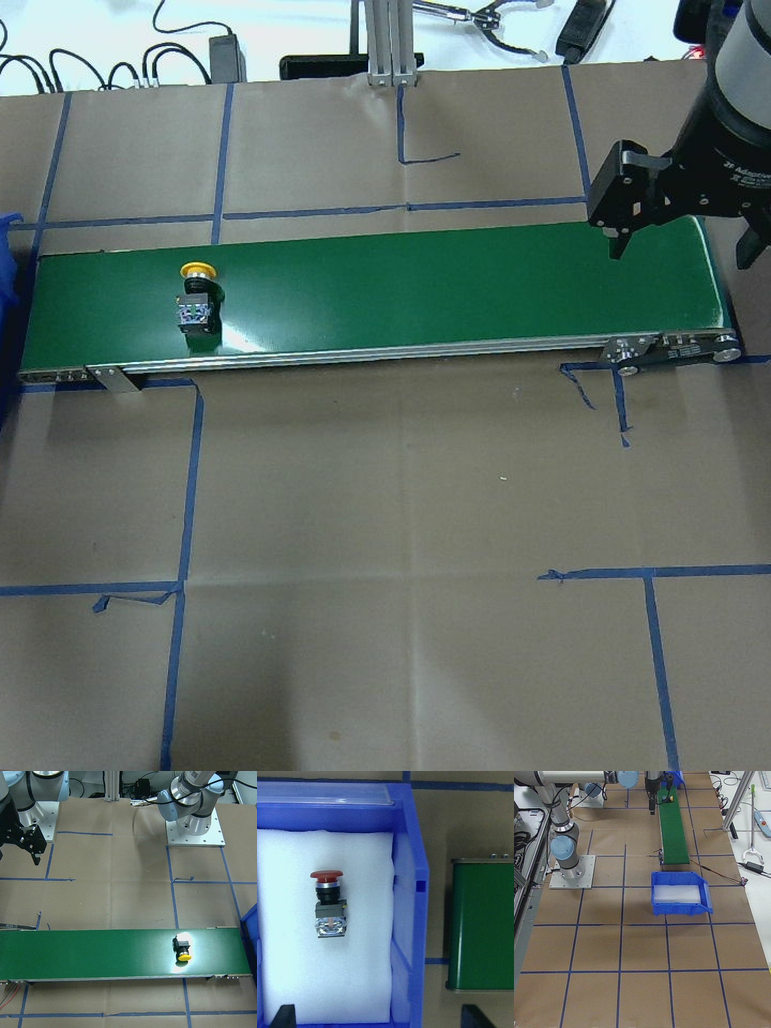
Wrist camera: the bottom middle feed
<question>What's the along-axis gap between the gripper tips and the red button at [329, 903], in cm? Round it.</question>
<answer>Approximately 16 centimeters.</answer>
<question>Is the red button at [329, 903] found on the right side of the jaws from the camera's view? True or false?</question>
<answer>false</answer>
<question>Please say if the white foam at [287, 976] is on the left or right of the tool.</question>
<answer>The answer is left.</answer>
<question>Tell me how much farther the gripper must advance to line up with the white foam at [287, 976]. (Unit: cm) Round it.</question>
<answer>Looks like 19 centimeters.</answer>
